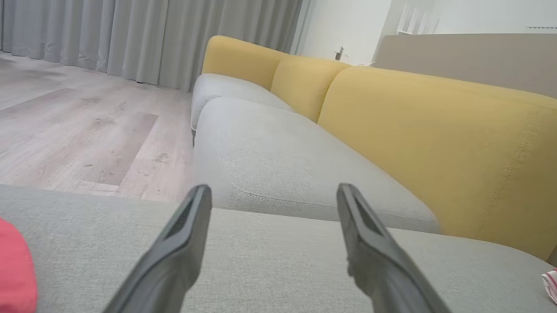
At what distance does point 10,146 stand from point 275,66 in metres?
2.00

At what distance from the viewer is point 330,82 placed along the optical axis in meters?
1.73

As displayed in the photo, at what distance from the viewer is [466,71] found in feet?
4.12

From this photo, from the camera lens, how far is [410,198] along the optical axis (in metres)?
0.81

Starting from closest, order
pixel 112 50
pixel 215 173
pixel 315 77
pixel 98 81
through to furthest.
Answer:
pixel 215 173, pixel 315 77, pixel 98 81, pixel 112 50

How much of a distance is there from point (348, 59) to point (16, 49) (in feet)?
10.29

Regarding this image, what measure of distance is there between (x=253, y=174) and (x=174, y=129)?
59.78 inches

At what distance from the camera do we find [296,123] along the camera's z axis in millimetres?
1250

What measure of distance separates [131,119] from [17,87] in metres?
0.80

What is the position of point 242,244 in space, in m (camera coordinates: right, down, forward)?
(-0.040, 0.098, 0.349)

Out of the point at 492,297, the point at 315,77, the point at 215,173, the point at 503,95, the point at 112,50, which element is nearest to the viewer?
the point at 492,297

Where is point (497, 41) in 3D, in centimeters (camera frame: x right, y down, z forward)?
(78.1, -41.0, 114.3)

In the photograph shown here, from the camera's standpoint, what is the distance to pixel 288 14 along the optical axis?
11.682ft

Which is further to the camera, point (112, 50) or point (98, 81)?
point (112, 50)

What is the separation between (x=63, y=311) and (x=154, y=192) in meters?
1.03

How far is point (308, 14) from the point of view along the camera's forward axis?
3.25 meters

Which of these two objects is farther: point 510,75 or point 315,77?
point 315,77

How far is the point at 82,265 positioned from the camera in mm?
256

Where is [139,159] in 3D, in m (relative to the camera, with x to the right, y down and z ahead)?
(-0.636, 0.015, 1.444)

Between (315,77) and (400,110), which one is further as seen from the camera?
(315,77)

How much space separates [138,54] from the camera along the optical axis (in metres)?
3.31

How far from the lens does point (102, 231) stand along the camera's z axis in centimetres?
31.0

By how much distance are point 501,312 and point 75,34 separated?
12.671 ft
